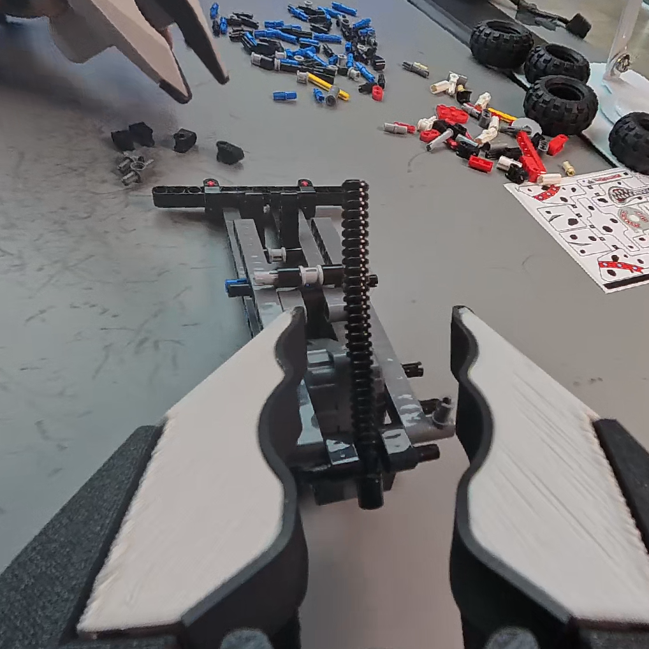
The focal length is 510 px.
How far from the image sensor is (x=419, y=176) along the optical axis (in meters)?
0.33

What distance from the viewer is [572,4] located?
10.386 ft

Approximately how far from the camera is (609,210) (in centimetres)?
34.0

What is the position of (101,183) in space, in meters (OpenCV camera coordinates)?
(-0.111, -0.070, 0.287)

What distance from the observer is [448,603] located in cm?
16.1

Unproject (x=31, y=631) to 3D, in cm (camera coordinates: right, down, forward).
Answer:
(-3.4, 3.7, 6.2)

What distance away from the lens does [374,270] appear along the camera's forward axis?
268mm

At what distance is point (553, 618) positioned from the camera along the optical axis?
5.7 centimetres

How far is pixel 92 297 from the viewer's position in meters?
0.23

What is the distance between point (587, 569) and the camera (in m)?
0.06

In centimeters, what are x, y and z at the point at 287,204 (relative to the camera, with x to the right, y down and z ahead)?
(-1.5, -5.5, 25.4)

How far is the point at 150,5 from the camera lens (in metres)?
0.32
